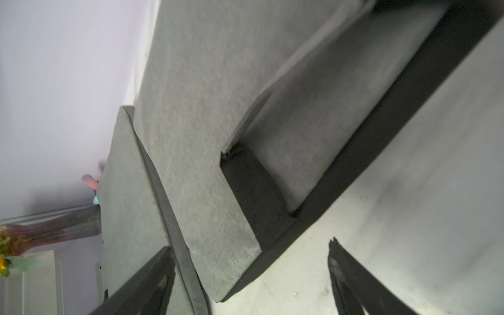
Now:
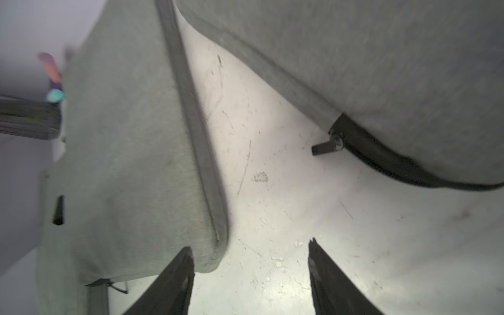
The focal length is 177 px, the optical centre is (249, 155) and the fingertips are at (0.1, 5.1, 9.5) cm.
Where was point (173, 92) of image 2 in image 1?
[154, 206]
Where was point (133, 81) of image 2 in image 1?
[133, 198]
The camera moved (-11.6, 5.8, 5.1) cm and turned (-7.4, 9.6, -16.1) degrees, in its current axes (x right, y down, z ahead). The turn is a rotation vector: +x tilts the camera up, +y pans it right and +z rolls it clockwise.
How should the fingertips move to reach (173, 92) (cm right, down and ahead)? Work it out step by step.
Match in image 1: (154, 206)
Lens distortion: small
Without the rotation = (154, 206) rotated by (7.4, -9.6, 16.1) degrees = (106, 152)
Parallax in x = 106 - 173 = -67 px
Pixels from centre = 106 - 249 = -143 px
Depth = (focal length * move right - pixels from centre * move ahead) / parallax = (177 * (-11.6) - (-143) * 5.1) / (-67) = (-2053.2 - (-729.3)) / (-67) = -1323.9 / (-67) = 19.8 cm
Right of the camera ~ -8.4 cm
Down from the camera ~ -6.7 cm
From the fingertips = (right, down, depth) - fingertips = (-8.4, -6.7, 19.8) - (0.1, 5.1, 9.5) = (-8.5, -11.8, 10.3) cm
Between the fingers? no
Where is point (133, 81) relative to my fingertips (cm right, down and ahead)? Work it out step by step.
Match in image 1: (133, 198)
Lens distortion: small, but non-square pixels can throw off triangulation
Depth ~ 23.3 cm
Right of the camera ~ -15.2 cm
Down from the camera ~ -9.2 cm
From the fingertips = (right, down, depth) - fingertips = (-15.2, -9.2, 23.3) - (0.1, 5.1, 9.5) = (-15.3, -14.3, 13.8) cm
Between the fingers? no
